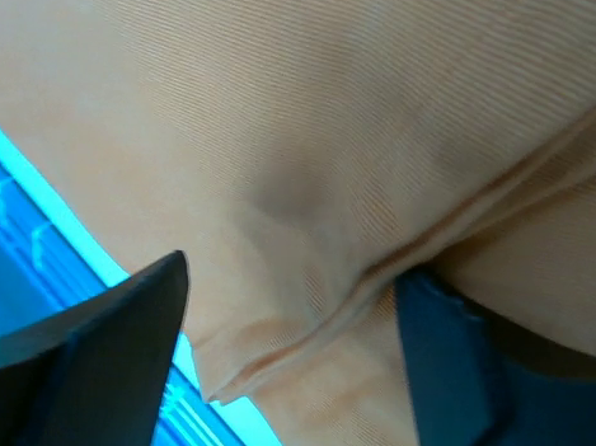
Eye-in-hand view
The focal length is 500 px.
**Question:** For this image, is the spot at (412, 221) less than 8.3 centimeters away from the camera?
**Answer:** no

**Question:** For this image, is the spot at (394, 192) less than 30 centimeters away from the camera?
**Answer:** yes

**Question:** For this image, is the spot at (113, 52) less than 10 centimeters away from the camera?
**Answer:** no

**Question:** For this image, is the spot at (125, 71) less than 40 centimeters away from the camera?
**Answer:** yes

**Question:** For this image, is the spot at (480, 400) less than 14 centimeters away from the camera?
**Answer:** yes

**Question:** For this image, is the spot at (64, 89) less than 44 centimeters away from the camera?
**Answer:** yes

